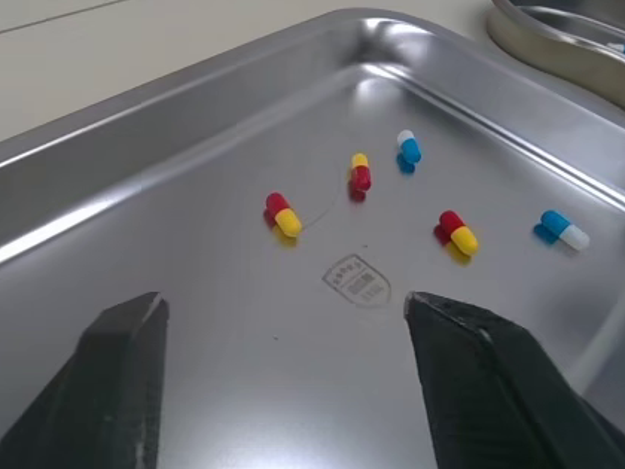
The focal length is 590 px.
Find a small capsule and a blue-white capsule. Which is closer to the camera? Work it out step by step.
Small capsule: pixel (450, 222), depth: about 22.8 cm
Blue-white capsule: pixel (409, 151), depth: about 25.6 cm
Compare the depths: 22.8 < 25.6
Closer: small capsule
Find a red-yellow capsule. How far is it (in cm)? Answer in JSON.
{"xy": [277, 207], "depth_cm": 22.2}
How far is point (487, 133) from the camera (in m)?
0.28
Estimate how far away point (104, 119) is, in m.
0.21
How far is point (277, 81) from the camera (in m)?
0.27
